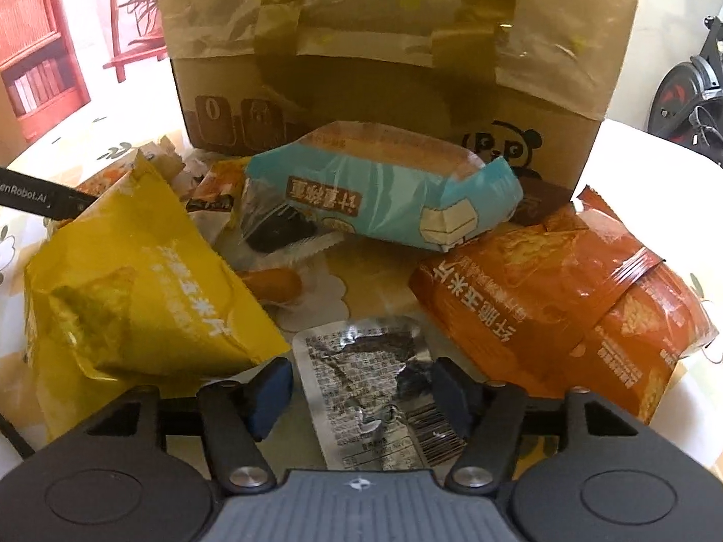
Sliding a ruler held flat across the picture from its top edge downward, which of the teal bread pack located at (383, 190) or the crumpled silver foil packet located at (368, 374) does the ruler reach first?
the teal bread pack
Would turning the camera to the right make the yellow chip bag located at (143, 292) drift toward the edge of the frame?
yes
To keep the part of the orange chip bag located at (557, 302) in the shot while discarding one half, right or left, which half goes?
left
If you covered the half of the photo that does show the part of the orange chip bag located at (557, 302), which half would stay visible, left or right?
left
